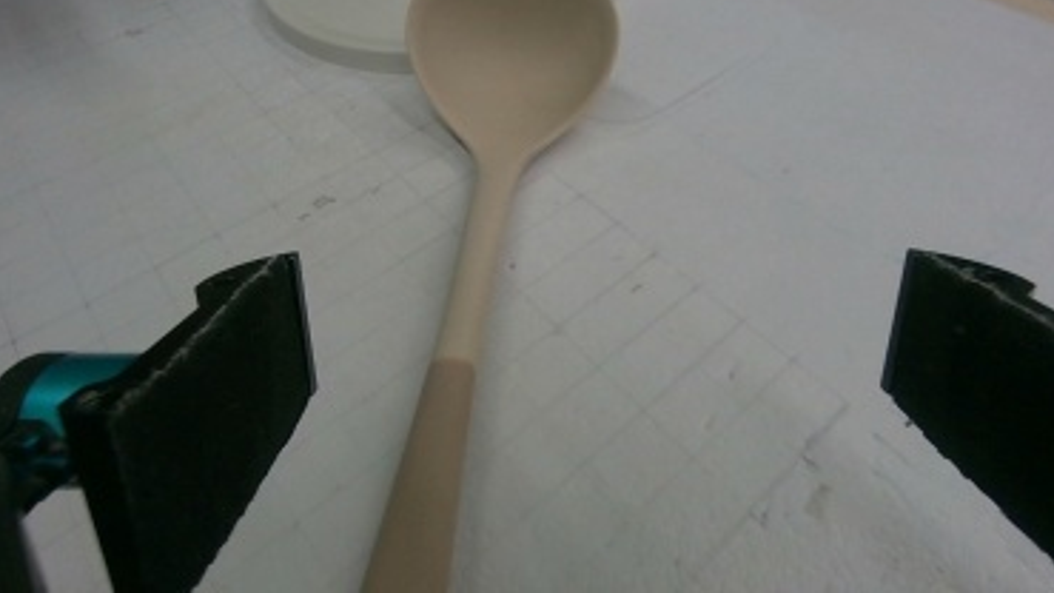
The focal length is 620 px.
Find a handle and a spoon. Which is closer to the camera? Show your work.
Handle: at (414, 545), depth ≈ 15.7 cm
Spoon: at (511, 21), depth ≈ 26.7 cm
Depths: 15.7 < 26.7
Closer: handle
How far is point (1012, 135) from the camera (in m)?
0.258
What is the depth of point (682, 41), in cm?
31.3
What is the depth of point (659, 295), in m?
0.212
